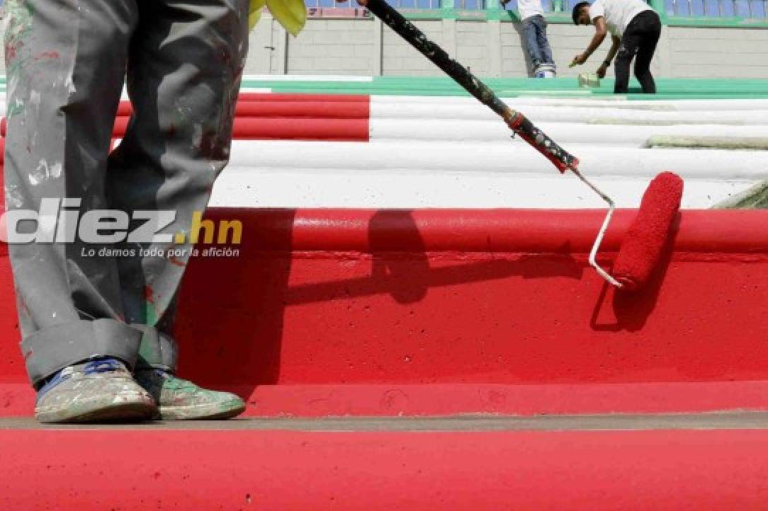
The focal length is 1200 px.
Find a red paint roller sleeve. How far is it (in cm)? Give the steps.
Pixel: (648, 231)
Endpoints: (624, 289), (673, 173)
Size in the image = √((673 − 624)² + (289 − 173)²) = 126 px
Physical size ≈ 24.6 cm
Distance = focal length × physical size / size in the image = 1200 × 24.6 / 126 = 234.3 cm
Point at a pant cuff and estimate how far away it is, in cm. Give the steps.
Pixel: (78, 345)
Endpoints: (23, 356), (141, 335)
Size in the image = √((141 − 23)² + (356 − 335)²) = 120 px
Physical size ≈ 19.3 cm
Distance = focal length × physical size / size in the image = 1200 × 19.3 / 120 = 193.0 cm
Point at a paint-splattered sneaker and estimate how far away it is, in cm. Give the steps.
Pixel: (93, 395)
Endpoints: (37, 395), (149, 395)
Size in the image = 149 − 37 = 112 px
Physical size ≈ 17.5 cm
Distance = focal length × physical size / size in the image = 1200 × 17.5 / 112 = 187.5 cm
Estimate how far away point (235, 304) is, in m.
2.345
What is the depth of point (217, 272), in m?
2.339
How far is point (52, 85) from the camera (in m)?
2.015
